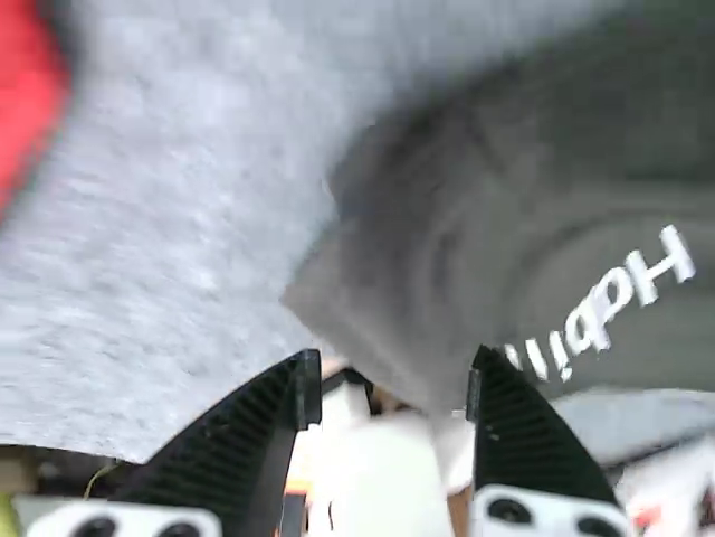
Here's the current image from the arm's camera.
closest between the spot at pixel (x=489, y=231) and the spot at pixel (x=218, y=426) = spot at pixel (x=218, y=426)
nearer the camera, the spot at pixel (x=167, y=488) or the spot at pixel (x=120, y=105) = spot at pixel (x=167, y=488)
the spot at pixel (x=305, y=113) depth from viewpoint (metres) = 0.137
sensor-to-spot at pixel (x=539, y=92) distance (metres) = 0.140
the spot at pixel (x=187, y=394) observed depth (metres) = 0.230
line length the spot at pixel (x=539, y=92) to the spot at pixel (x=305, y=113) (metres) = 0.064
